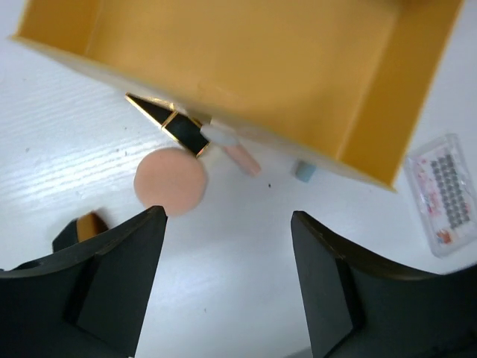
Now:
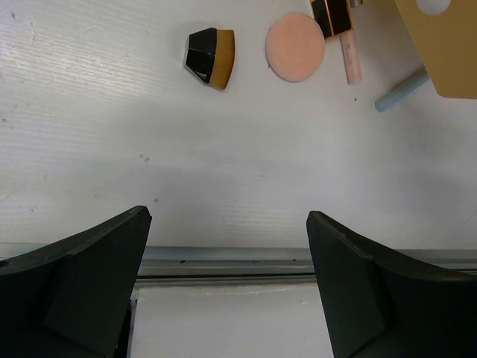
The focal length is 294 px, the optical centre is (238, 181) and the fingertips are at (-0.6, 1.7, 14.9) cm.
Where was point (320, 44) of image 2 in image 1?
[191, 167]
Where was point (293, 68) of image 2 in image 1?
[176, 205]
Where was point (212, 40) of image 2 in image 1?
[74, 229]
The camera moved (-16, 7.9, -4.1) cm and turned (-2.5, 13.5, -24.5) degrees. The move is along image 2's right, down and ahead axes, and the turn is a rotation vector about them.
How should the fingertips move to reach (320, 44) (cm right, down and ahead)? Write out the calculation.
Same point in image 1: (191, 167)
Lens distortion: small
Corrected for the turn = (191, 167) rotated by (2.5, -13.5, 24.5) degrees = (131, 118)
Shift in x = 131 − 320 = -189 px
Pixels from centre = 131 − 238 = -107 px
Depth = (focal length × move right − pixels from centre × move ahead) ÷ shift = (294 × (-16) − (-107) × (-4.1)) ÷ (-189) = (-4704 − 438.7) ÷ (-189) = -5142.7 ÷ (-189) = 27.2 cm
Right of the camera = (x − centre x) × depth ÷ focal length = (320 − 238) × 27.2 ÷ 294 = 7.6 cm
Down from the camera = (y − centre y) × depth ÷ focal length = (44 − 181) × 27.2 ÷ 294 = -12.7 cm
From the fingertips = (right, down, depth) − fingertips = (7.6, -12.7, 27.2) − (-0.6, 1.7, 14.9) = (8.2, -14.4, 12.3) cm
Between the fingers? no
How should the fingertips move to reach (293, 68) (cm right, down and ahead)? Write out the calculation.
Same point in image 1: (176, 205)
Lens distortion: small
Corrected for the turn = (176, 205) rotated by (2.5, -13.5, 24.5) degrees = (98, 148)
Shift in x = 98 − 293 = -195 px
Pixels from centre = 98 − 238 = -140 px
Depth = (focal length × move right − pixels from centre × move ahead) ÷ shift = (294 × (-16) − (-140) × (-4.1)) ÷ (-195) = (-4704 − 574) ÷ (-195) = -5278 ÷ (-195) = 27.1 cm
Right of the camera = (x − centre x) × depth ÷ focal length = (293 − 238) × 27.1 ÷ 294 = 5.1 cm
Down from the camera = (y − centre y) × depth ÷ focal length = (68 − 181) × 27.1 ÷ 294 = -10.4 cm
From the fingertips = (right, down, depth) − fingertips = (5.1, -10.4, 27.1) − (-0.6, 1.7, 14.9) = (5.7, -12.1, 12.2) cm
Between the fingers? no
